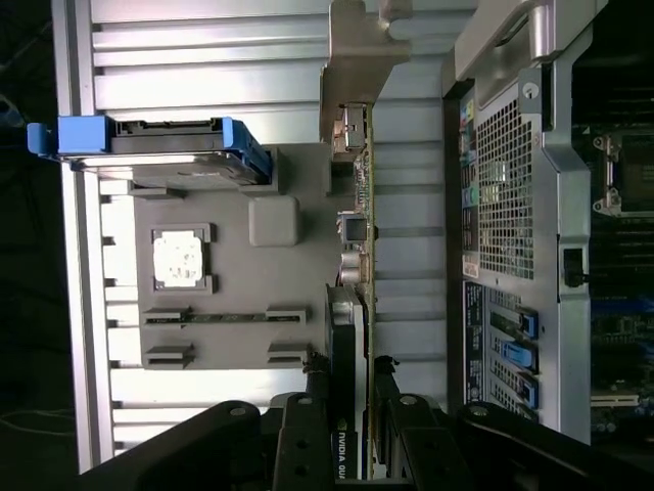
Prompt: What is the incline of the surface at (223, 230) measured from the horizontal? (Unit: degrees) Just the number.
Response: 3

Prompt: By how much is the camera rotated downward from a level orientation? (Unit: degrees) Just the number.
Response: 87

